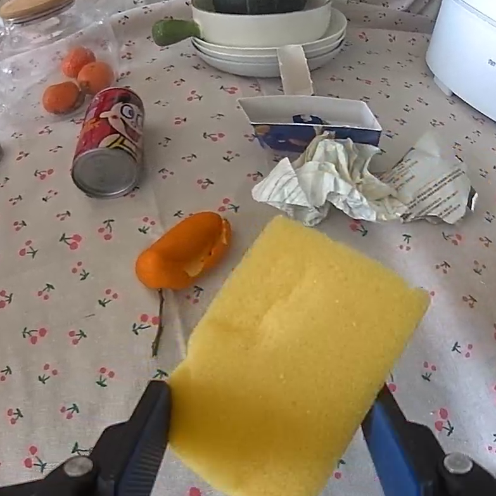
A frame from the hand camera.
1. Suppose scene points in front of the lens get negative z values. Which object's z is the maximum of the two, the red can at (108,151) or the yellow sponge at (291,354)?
the yellow sponge
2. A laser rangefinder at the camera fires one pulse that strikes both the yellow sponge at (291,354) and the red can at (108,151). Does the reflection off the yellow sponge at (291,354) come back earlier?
yes
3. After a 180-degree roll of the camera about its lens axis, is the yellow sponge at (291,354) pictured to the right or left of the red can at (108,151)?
left
